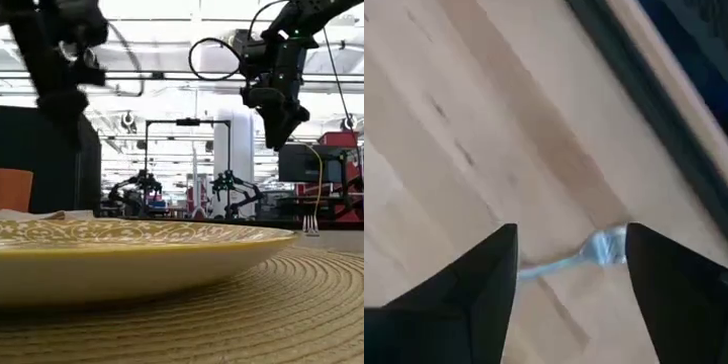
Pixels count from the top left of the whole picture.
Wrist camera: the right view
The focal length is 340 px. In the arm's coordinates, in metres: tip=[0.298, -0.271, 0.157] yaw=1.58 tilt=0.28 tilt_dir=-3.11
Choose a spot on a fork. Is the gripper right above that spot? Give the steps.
Fork: at (575, 256)
Where the gripper would land: (553, 185)
Offset right in the image ≈ 0.018 m
Offset up in the image ≈ -0.059 m
Image right, in the arm's axes = (cos(yaw), sin(yaw)) = (cos(1.58), sin(1.58)) = (-0.009, 1.000)
Image up, in the arm's axes = (-sin(yaw), cos(yaw)) = (-1.000, -0.009)
Move = offset right * image right + offset up * image up = 0.018 * (-0.009, 1.000) + (-0.059) * (-1.000, -0.009) = (0.059, 0.019) m
Target = tip + move = (0.298, -0.271) + (0.059, 0.019) = (0.357, -0.252) m
Distance to move = sqrt(0.059^2 + 0.019^2) = 0.062 m
Lined up (within 0.02 m)? 0.062 >= 0.02, so no
